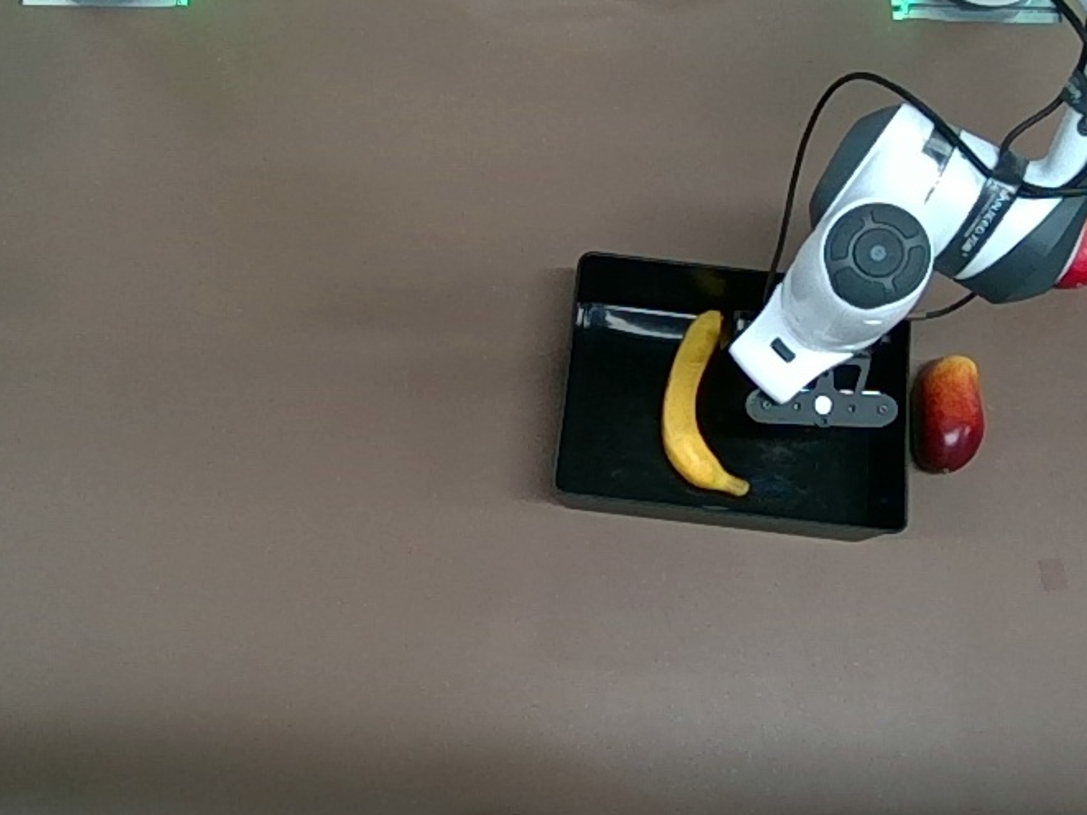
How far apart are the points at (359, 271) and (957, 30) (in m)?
0.74
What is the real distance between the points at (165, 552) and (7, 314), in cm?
31.8
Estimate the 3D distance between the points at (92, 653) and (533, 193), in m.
0.65
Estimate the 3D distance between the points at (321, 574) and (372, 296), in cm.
29.6
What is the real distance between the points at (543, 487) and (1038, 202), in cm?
53.1
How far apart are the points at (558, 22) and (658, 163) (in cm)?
20.8
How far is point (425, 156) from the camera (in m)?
1.19
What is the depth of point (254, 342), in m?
1.13
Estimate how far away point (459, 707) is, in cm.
100.6
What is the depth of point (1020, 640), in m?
1.02
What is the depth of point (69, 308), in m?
1.13
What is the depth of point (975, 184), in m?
0.74
